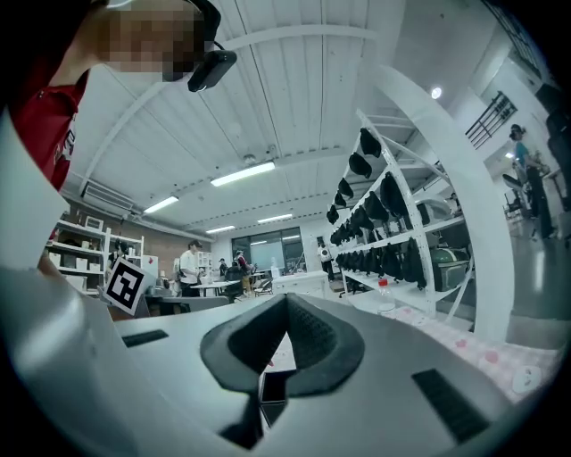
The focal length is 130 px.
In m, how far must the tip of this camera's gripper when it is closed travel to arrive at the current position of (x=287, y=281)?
1.871

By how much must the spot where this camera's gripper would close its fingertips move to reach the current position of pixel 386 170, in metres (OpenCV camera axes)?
(0.648, -0.413, 0.607)

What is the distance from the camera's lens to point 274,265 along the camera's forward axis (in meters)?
4.260

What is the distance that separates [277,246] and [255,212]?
51.26 inches

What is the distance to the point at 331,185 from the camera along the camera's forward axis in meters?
3.537

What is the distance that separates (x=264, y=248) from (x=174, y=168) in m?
3.314

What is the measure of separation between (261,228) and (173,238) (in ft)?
10.983

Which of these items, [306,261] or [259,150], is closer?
[259,150]

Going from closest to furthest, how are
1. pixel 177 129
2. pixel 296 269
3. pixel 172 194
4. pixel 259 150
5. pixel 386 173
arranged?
pixel 386 173, pixel 177 129, pixel 259 150, pixel 172 194, pixel 296 269

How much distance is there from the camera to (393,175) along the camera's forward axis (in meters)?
0.658

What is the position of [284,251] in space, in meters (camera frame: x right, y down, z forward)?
(-0.082, 0.788, 4.331)

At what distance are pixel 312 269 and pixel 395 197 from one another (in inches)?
155.76

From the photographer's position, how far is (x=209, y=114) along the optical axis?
4.312 ft

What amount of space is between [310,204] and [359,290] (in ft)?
8.875

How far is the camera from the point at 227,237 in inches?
179.71

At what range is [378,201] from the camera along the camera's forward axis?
2.814ft

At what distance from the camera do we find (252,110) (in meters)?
1.415

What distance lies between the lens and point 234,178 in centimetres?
215.4

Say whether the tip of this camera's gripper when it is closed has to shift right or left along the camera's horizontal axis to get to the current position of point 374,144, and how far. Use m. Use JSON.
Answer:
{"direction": "right", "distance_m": 0.584}

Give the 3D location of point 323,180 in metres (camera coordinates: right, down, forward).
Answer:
(0.939, -1.185, 3.290)

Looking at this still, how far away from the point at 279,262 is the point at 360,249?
324.8 centimetres

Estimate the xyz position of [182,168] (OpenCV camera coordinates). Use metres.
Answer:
(-1.964, -1.109, 2.056)

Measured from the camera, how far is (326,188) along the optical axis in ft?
12.108

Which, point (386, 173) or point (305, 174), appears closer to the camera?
point (386, 173)

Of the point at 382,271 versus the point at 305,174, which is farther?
the point at 305,174

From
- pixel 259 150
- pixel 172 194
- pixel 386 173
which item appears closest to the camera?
pixel 386 173

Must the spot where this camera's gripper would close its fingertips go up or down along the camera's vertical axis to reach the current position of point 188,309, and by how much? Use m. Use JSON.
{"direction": "down", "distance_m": 0.061}
